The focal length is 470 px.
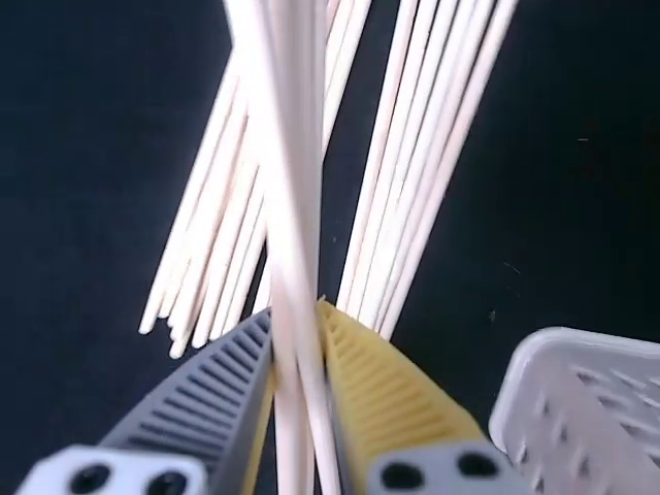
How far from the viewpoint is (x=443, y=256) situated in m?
0.198

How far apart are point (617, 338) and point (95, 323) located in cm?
23.4

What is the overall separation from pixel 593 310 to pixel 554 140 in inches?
3.13

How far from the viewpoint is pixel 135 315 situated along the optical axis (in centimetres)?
21.2

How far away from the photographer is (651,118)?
0.579 ft

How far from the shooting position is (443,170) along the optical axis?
0.183m

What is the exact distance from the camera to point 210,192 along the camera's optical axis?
188mm

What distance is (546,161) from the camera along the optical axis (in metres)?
0.184

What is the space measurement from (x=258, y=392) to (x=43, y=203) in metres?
0.145

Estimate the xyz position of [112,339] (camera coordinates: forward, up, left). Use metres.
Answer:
(0.216, -0.045, 0.095)

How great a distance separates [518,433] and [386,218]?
0.118 m

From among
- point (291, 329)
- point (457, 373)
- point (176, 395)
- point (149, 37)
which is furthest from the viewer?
point (457, 373)

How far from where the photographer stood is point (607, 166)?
184 millimetres

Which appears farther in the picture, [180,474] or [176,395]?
[176,395]

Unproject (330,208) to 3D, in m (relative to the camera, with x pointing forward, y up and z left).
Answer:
(0.192, 0.013, -0.005)

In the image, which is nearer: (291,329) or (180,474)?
(180,474)

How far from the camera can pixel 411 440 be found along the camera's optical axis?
8.3 centimetres
